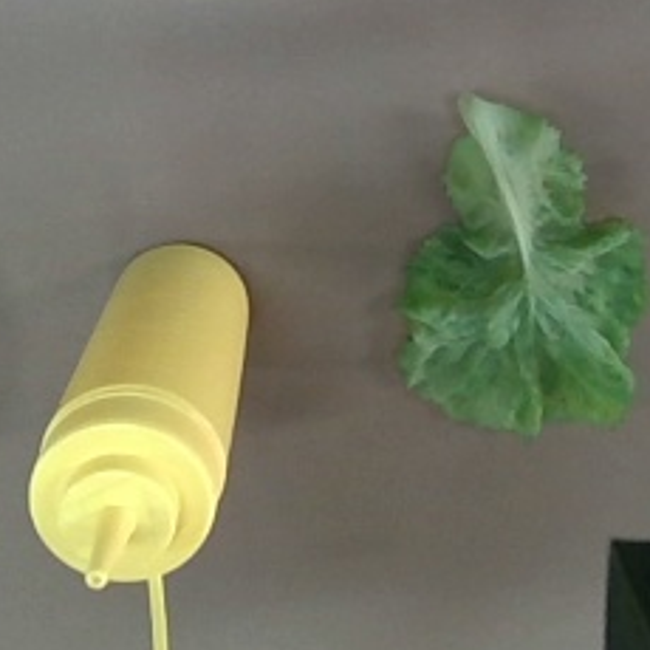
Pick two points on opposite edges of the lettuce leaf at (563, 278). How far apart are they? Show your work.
Real span ~ 11.3 cm
Edge pixels: (415, 249), (648, 295)
Span in pixels = sqrt((648 - 415)**2 + (295 - 249)**2) = 237 px
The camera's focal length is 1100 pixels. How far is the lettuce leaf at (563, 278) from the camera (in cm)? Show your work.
Depth = focal length * real span / span in pixels = 1100 * 11.3 / 237 = 52.4 cm
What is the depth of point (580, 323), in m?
0.51
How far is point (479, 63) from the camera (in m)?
0.48
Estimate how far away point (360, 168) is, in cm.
49.8
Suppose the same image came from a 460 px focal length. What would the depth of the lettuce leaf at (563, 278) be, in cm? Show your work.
Depth = focal length * real span / span in pixels = 460 * 11.3 / 237 = 21.9 cm
